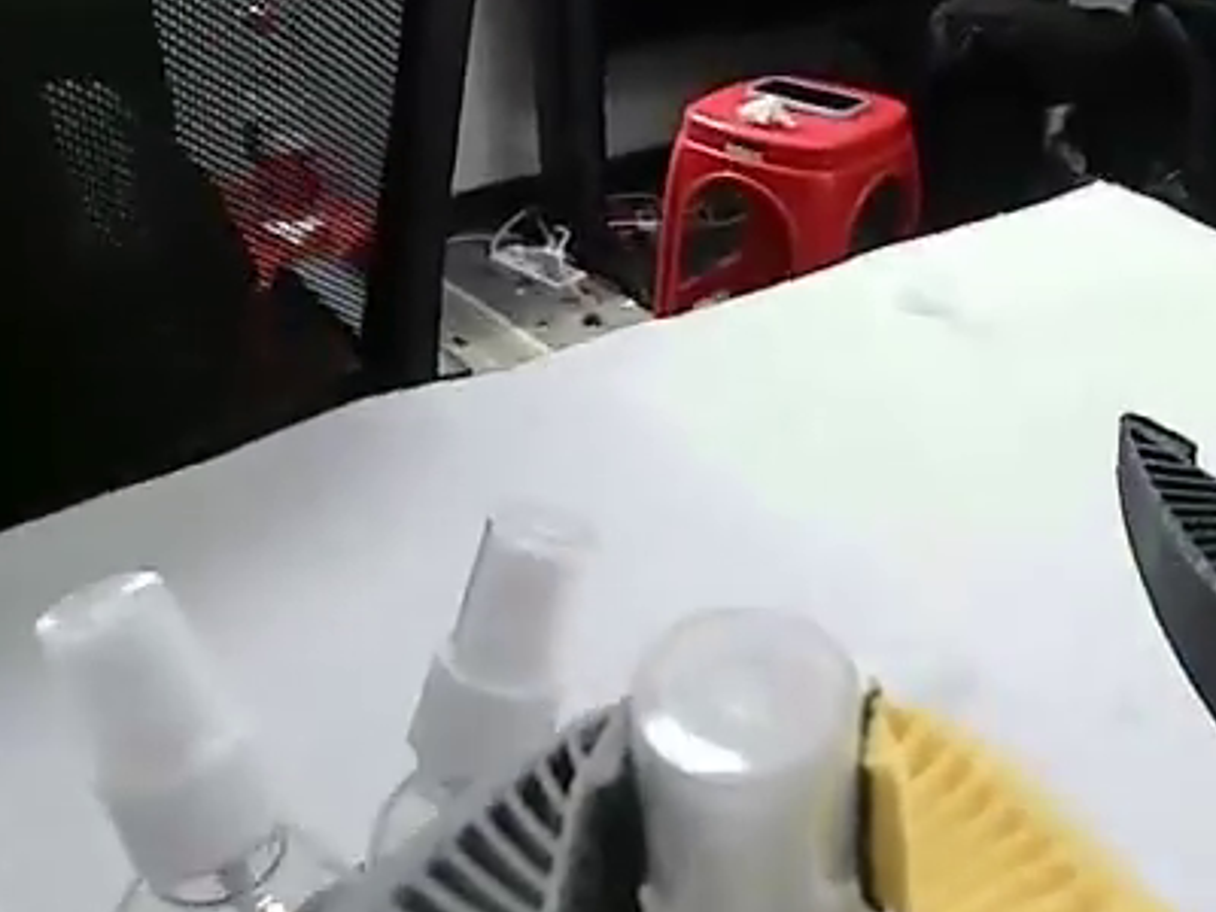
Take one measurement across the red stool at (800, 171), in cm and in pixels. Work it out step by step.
True span: about 34.4 cm
Endpoints: (662, 211), (911, 139)
Apparent span = sqrt((911 - 662)^2 + (211 - 139)^2) = 259 px
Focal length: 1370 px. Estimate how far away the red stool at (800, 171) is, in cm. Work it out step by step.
Depth = focal length * true span / apparent span = 1370 * 34.4 / 259 = 182.0 cm
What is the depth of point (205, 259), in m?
0.55
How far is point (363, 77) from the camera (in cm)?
54.2
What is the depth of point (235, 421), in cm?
61.1
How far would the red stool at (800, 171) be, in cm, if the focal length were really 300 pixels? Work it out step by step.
Depth = focal length * true span / apparent span = 300 * 34.4 / 259 = 39.8 cm
